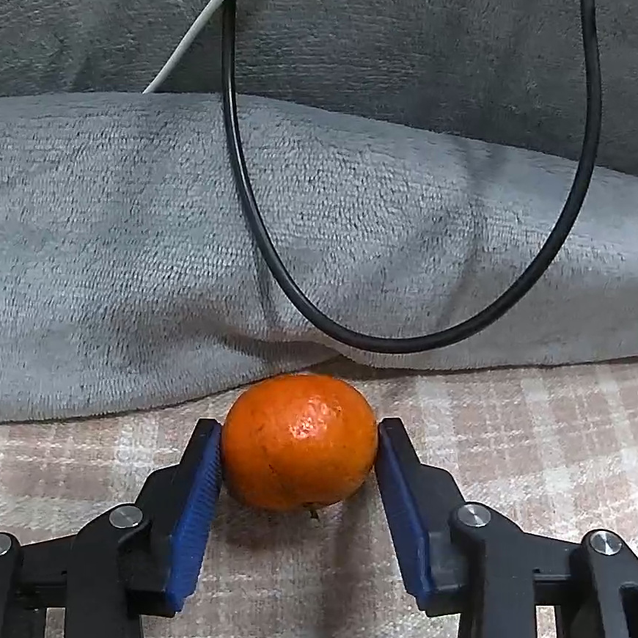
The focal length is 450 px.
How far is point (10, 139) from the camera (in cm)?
9.8
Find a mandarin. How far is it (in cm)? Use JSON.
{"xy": [298, 435], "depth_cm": 10.0}
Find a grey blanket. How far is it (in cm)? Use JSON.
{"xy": [50, 256], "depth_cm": 10.3}
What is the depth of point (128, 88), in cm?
11.4
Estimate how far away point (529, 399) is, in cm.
15.7
